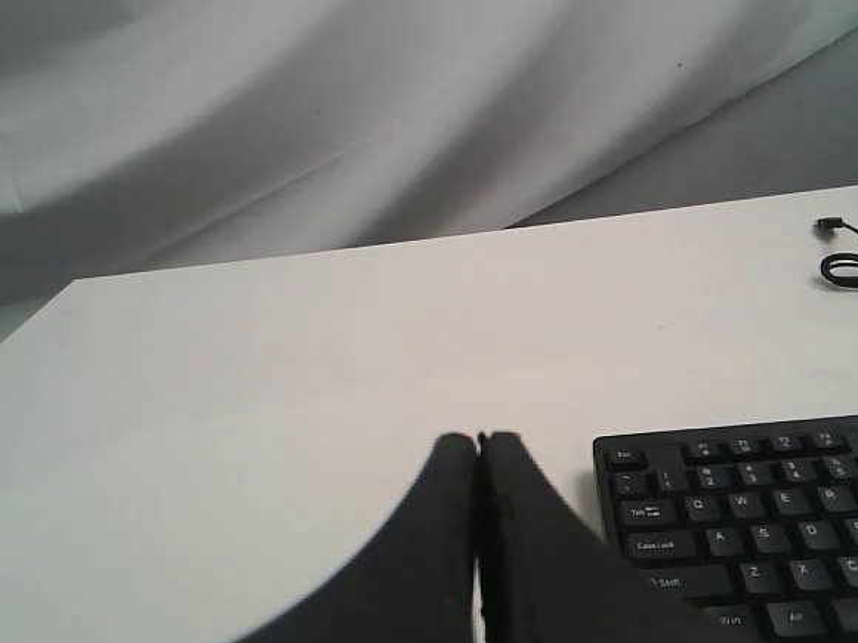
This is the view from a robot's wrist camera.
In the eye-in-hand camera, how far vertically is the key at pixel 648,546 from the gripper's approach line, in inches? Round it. 5 inches down
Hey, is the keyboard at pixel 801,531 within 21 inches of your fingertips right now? yes
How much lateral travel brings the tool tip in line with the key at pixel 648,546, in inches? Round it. 3 inches to the right
